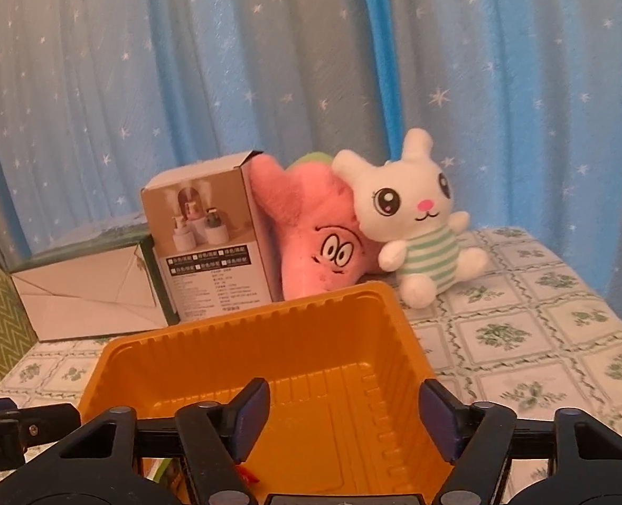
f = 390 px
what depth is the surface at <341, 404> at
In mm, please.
I'd say 307 millimetres.

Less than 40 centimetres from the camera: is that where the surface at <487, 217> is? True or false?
false

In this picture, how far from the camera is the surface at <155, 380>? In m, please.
I'd say 0.34 metres.

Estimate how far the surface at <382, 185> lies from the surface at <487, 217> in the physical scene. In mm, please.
The distance is about 286 millimetres.

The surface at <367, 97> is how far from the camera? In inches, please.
Its depth is about 22 inches.

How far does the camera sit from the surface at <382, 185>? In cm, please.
Around 41 centimetres.

